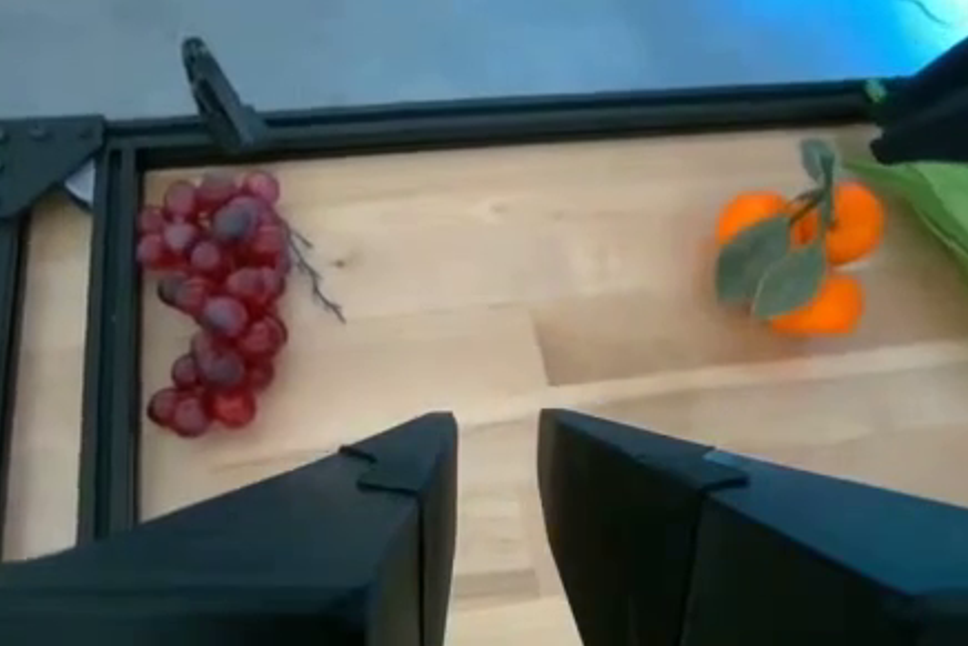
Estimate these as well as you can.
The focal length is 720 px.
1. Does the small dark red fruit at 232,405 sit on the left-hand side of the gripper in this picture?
yes
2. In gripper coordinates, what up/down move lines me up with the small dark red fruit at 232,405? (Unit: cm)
down by 7.7
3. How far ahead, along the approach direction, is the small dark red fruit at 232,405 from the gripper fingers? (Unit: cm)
17.3
